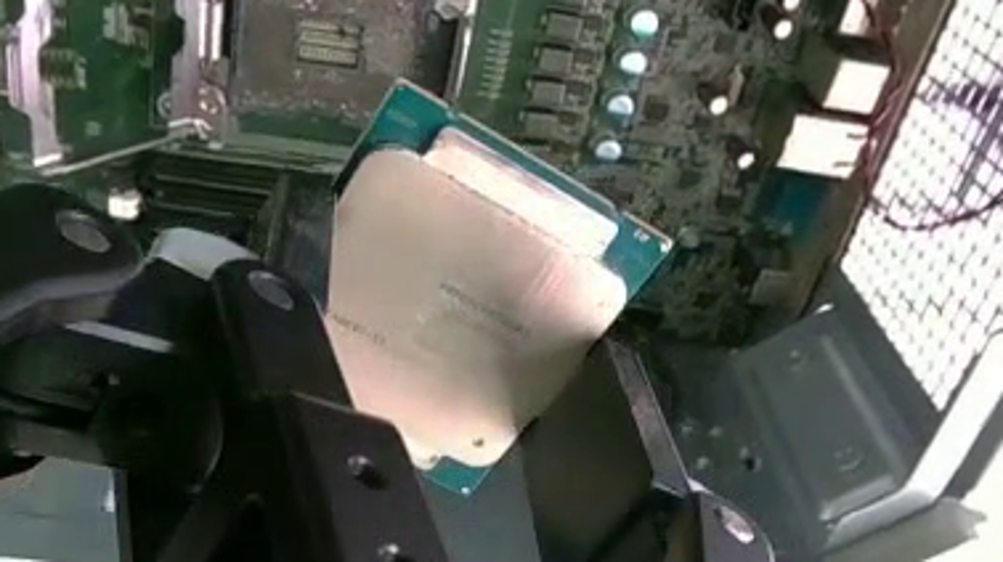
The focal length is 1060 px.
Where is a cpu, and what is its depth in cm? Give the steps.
Location: (460, 314)
Opposite edges: (332, 220), (573, 371)
Size in pixels = √((573 - 332)² + (371 - 220)²) = 284 px
Actual size ≈ 4.1 cm
Distance from the camera = focal length · actual size / size in pixels = 1060 · 4.1 / 284 = 15.3 cm
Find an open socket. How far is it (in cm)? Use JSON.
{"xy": [319, 17], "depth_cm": 31.6}
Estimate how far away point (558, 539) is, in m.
0.140
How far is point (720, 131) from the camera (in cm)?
33.6
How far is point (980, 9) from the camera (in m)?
0.263
